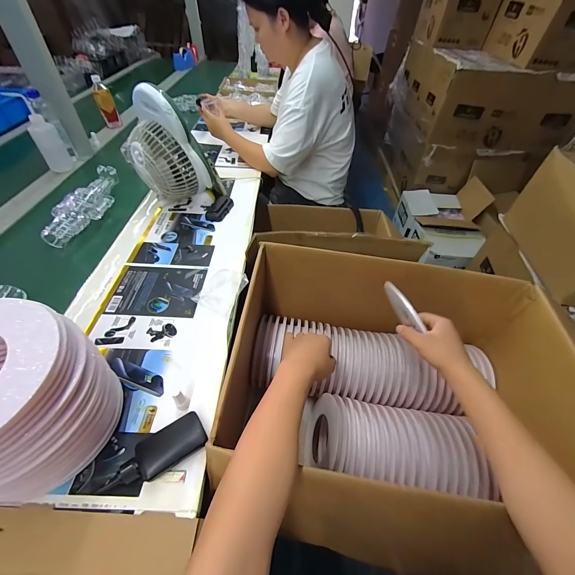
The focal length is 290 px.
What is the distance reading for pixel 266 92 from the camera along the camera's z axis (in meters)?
1.612

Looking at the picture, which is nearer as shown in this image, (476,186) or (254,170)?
(254,170)

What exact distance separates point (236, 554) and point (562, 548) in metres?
0.326

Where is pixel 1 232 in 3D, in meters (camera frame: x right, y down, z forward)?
(-0.762, -0.147, 0.760)

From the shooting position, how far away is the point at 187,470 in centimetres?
39.9

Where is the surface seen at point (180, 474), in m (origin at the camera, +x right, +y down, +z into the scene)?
(-0.148, 0.258, 0.393)

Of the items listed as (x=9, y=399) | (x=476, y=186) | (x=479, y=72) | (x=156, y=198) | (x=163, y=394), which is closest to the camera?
(x=9, y=399)

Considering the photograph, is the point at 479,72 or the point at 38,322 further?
the point at 479,72

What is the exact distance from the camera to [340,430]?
0.591 m

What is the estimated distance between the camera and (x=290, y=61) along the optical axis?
94.6 centimetres

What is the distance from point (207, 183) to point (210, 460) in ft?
2.180

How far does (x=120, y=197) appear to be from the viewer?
0.866 metres

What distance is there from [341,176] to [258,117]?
19.77 inches

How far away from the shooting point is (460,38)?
1.931 m

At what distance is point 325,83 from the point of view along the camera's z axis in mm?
915

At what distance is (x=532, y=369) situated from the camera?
1.963 ft

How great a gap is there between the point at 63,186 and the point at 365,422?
1.170 metres

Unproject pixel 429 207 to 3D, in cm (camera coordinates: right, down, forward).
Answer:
(95.0, -53.7, 190.8)

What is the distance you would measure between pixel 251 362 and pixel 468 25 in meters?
2.575

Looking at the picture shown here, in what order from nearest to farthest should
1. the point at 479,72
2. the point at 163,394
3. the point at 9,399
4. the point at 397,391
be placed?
1. the point at 9,399
2. the point at 163,394
3. the point at 397,391
4. the point at 479,72

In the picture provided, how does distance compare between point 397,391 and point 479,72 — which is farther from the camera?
point 479,72

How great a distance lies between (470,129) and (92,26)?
8.139 feet

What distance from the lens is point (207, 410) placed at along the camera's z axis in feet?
1.492
